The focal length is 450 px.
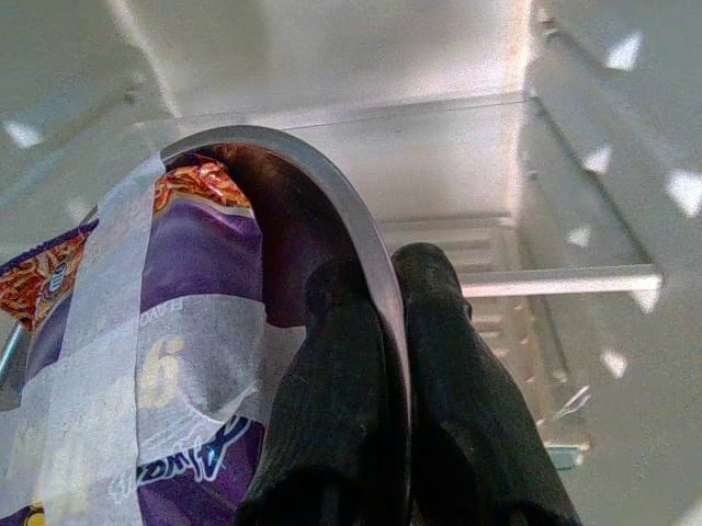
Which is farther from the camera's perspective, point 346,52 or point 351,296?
point 346,52

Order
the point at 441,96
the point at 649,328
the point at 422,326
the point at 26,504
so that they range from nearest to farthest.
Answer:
the point at 422,326 < the point at 26,504 < the point at 649,328 < the point at 441,96

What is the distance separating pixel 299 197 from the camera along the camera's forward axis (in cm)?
12.3

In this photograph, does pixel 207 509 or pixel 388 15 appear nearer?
pixel 207 509

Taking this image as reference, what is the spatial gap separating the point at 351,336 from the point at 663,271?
0.192 m

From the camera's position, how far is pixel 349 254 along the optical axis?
97 millimetres

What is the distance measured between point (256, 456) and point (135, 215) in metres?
0.082

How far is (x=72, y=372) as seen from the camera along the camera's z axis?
108mm

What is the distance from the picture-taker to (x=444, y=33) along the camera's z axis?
36.6 centimetres

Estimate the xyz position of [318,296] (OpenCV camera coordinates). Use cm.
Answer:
(-0.6, 0.7, 8.6)

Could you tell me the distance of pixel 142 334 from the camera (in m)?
0.101

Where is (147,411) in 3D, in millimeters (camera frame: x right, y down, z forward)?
(-41, 31, 90)

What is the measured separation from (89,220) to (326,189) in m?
0.100

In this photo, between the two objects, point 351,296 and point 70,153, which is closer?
point 351,296

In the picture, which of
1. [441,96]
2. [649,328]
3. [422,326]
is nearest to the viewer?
[422,326]

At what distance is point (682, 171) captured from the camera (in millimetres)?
179

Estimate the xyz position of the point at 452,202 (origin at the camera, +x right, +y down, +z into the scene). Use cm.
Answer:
(10.9, -6.1, 47.7)

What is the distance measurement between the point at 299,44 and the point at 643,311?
331mm

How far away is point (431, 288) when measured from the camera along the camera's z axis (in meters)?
0.079

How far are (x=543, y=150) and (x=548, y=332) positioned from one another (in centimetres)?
15.0

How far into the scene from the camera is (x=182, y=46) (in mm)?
397

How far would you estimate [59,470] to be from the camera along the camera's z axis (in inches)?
3.77

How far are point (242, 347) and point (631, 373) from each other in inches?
9.08
